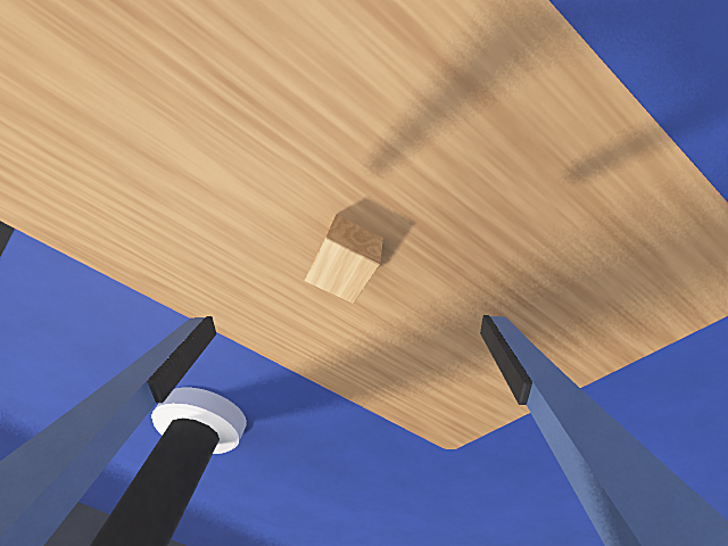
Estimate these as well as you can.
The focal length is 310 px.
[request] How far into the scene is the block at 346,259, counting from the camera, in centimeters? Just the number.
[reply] 16.3
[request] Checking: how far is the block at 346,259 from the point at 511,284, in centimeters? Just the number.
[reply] 11.2
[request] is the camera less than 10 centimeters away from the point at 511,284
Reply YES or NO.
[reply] NO.
